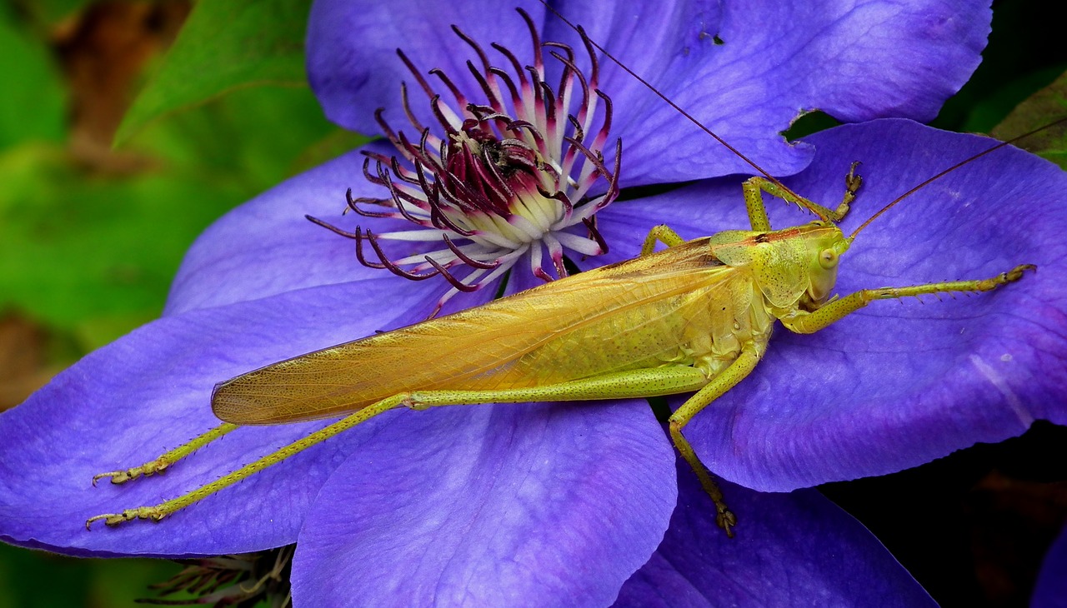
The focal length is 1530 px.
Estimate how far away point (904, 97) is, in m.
0.125
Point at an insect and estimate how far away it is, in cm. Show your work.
Position in the image: (573, 337)
Edges: (99, 478), (1028, 266)
Span in pixels = sqrt((1028 - 99)^2 + (478 - 266)^2) = 953 px
True span ≈ 7.7 cm
Depth = focal length * true span / span in pixels = 1530 * 7.7 / 953 = 12.4 cm
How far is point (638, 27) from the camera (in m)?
0.145
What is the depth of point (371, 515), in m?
0.122
